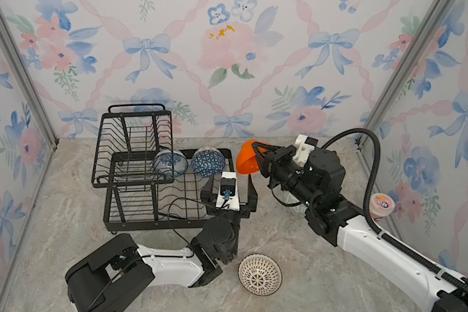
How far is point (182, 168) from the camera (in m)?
1.09
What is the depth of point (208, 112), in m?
1.16
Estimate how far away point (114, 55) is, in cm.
99.7
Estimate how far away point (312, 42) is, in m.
0.96
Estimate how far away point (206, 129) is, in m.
1.23
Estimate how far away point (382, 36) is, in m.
0.94
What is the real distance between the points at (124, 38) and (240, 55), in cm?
35.5
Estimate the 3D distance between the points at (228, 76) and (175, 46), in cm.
20.0
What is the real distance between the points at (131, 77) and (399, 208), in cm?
97.5
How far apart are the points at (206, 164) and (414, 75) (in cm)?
69.5
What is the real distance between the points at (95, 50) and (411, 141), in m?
1.02
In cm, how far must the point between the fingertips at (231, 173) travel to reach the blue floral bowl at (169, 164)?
36.8
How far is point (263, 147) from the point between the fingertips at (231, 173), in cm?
9.8
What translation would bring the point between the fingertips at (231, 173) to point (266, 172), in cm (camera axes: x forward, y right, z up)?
-7.6, 6.8, 0.4
